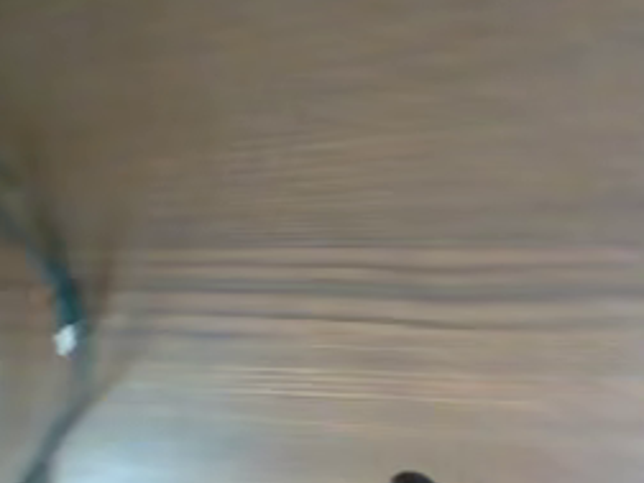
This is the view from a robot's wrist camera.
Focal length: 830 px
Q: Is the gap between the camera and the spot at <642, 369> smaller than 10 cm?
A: no
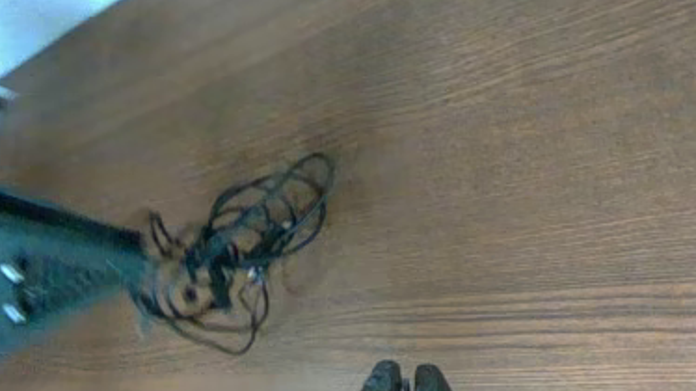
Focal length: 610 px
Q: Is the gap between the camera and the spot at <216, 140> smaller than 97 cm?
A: yes
